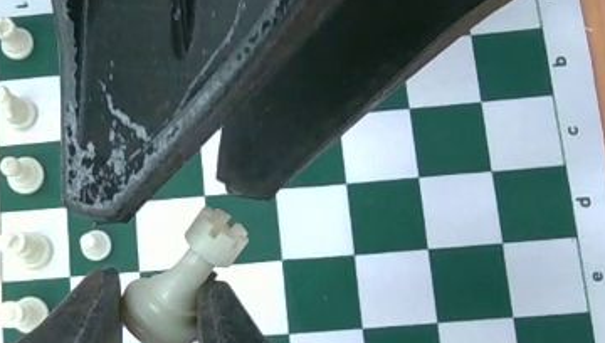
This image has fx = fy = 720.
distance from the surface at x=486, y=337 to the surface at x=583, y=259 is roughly 6.3 cm
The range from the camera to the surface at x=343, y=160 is 38.5 cm.
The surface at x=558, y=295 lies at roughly 37.8 cm from the camera.
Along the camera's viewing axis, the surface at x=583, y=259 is 38.3 cm out.
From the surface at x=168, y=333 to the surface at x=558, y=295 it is 28.8 cm.
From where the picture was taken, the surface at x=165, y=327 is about 13.4 cm away.
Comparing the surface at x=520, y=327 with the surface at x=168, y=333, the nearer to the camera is the surface at x=168, y=333.
